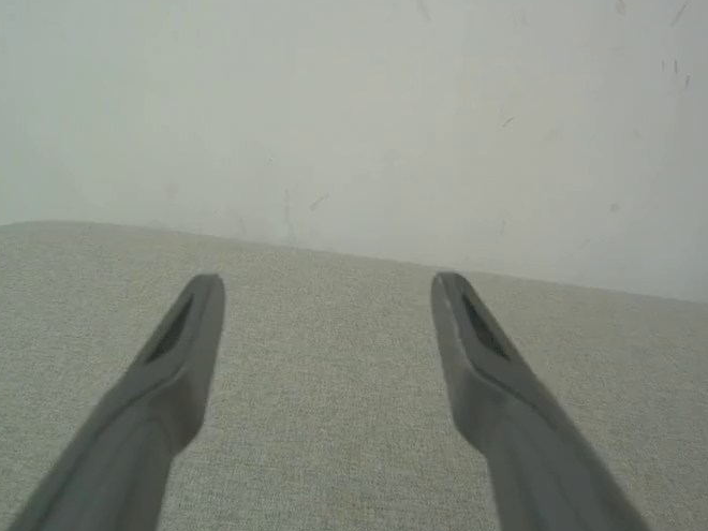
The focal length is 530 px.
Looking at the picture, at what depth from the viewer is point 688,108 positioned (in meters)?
0.573

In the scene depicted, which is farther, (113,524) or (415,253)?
(415,253)

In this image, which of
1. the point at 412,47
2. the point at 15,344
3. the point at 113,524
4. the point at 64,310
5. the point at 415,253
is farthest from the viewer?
the point at 415,253

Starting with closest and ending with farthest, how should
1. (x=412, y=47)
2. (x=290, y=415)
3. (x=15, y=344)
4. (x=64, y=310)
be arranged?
1. (x=290, y=415)
2. (x=15, y=344)
3. (x=64, y=310)
4. (x=412, y=47)

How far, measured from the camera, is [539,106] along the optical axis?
578mm

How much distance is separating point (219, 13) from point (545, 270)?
490 millimetres

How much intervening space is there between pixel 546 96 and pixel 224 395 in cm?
47.0

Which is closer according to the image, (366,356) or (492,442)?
(492,442)

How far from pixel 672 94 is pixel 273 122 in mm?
443

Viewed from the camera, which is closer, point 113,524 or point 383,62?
point 113,524

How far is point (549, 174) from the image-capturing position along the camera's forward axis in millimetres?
614

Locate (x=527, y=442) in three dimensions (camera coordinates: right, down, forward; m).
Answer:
(0.023, 0.024, 0.071)

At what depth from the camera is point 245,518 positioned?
24.0 cm

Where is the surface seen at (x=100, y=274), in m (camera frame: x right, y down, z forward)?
(-0.201, 0.007, 0.414)

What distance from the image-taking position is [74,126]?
0.610m

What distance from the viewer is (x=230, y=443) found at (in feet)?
0.900

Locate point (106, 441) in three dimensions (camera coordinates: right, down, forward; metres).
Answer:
(-0.033, 0.024, 0.071)

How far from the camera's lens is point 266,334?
0.361 meters

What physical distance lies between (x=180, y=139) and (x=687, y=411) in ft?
1.826

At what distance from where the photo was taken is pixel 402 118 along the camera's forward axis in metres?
0.590

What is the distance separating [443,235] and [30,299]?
449 mm

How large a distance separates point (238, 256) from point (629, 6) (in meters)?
0.466

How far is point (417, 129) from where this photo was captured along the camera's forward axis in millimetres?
595
